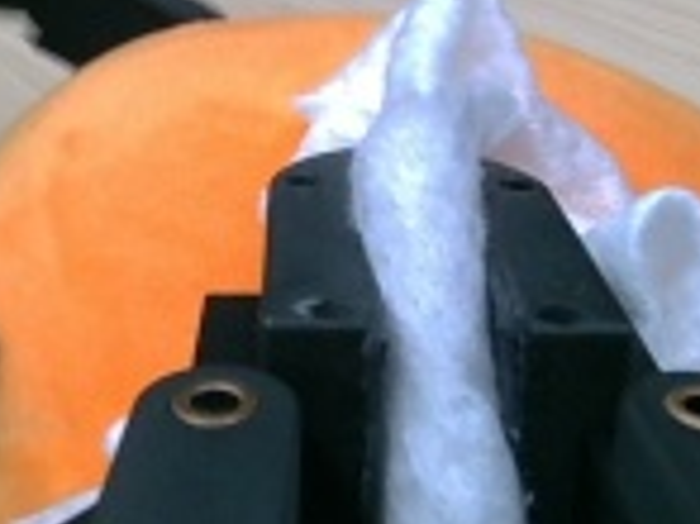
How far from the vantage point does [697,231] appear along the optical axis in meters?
0.101

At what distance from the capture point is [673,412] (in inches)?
2.80

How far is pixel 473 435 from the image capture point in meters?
0.082

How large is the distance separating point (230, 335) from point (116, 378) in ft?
0.083

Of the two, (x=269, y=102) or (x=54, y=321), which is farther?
(x=269, y=102)

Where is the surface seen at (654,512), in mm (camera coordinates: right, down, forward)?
(19, 15, 67)

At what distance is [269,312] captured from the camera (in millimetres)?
78

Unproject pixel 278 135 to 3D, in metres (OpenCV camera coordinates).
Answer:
(-0.009, -0.016, 0.131)

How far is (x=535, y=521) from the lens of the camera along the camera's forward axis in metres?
0.082

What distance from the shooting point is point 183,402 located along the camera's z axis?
0.071 metres

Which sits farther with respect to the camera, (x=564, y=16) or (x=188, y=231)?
(x=564, y=16)

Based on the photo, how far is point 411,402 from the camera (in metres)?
0.084

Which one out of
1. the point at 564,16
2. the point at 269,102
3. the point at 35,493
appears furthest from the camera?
the point at 564,16

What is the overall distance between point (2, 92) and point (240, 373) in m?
0.327

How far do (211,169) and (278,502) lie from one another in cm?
7.0

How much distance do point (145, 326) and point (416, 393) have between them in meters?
0.039

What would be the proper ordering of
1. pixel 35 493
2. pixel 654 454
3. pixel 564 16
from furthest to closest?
pixel 564 16 > pixel 35 493 > pixel 654 454

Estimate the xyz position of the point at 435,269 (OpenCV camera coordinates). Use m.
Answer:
(0.007, 0.000, 0.089)

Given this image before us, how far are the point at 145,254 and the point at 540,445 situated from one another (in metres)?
0.056

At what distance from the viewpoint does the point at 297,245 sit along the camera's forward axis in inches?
3.46

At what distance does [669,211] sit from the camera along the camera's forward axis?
0.100 metres

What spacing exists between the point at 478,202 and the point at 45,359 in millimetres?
49
